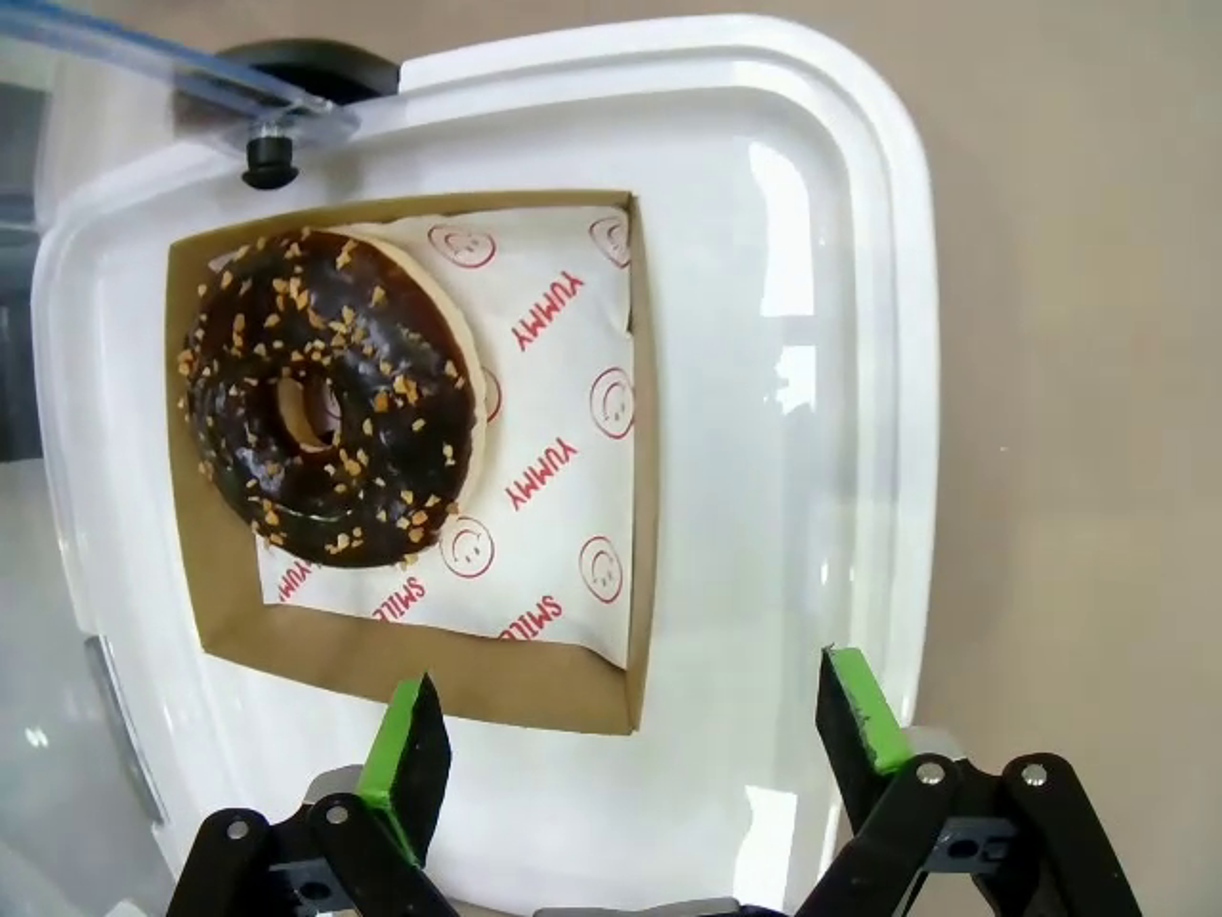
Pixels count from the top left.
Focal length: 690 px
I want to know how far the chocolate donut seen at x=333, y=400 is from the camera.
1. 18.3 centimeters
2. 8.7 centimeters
1
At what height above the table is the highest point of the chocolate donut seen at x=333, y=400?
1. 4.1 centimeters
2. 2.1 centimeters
1
